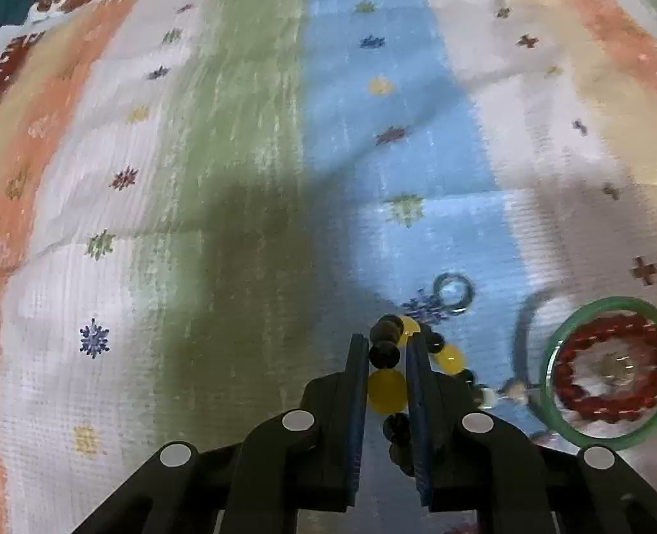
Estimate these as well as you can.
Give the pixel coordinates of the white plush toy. I don't see the white plush toy anywhere in the frame.
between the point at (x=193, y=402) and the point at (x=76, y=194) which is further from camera The point at (x=76, y=194).
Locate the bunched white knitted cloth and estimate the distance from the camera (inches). I can't tell, because I don't see any bunched white knitted cloth.
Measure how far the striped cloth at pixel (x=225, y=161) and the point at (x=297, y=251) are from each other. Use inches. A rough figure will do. 3 inches.
